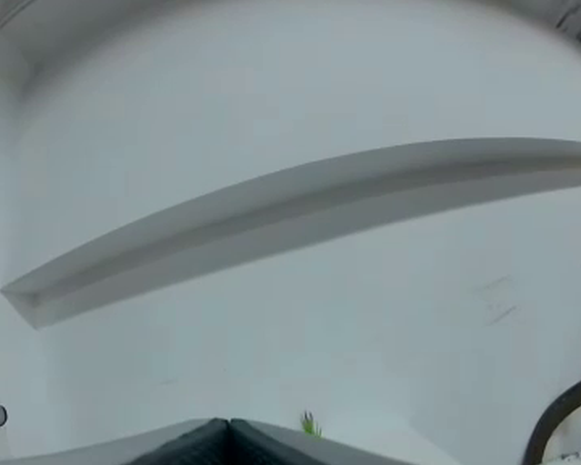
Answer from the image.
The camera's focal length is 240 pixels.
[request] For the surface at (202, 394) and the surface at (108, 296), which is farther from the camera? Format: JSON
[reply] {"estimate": "surface at (108, 296)"}
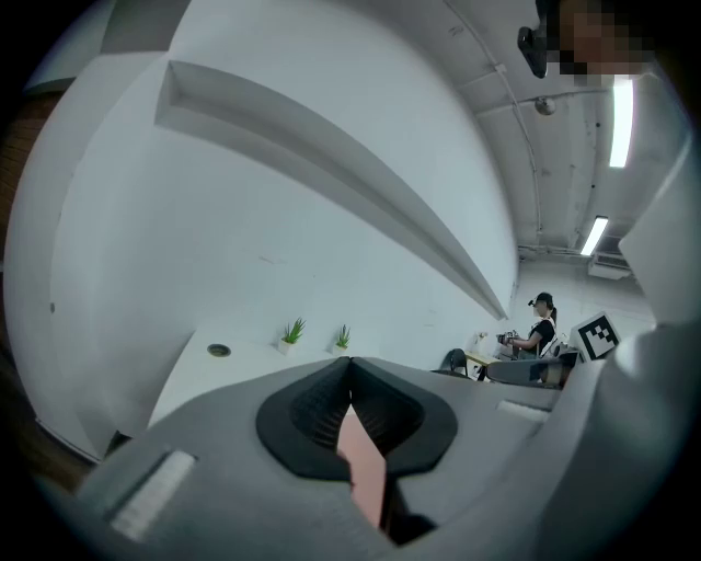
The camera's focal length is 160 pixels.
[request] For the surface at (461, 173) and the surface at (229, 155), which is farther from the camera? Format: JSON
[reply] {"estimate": "surface at (461, 173)"}
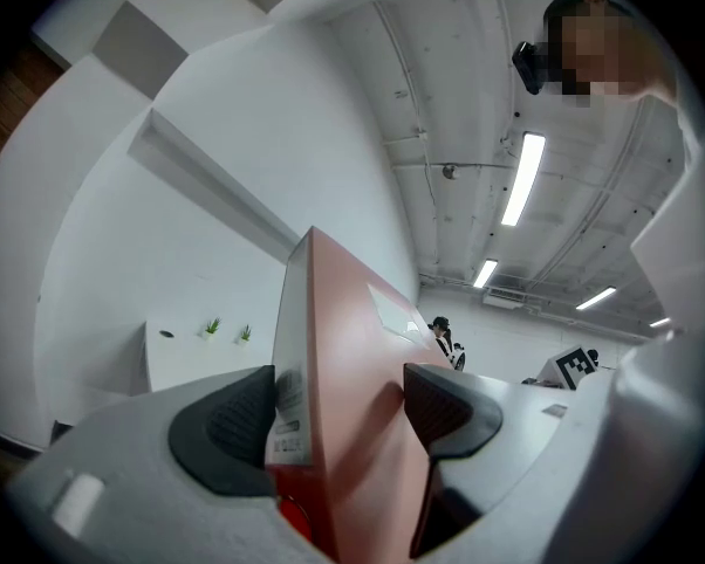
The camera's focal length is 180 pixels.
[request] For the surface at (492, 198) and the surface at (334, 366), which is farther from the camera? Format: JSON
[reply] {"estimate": "surface at (492, 198)"}
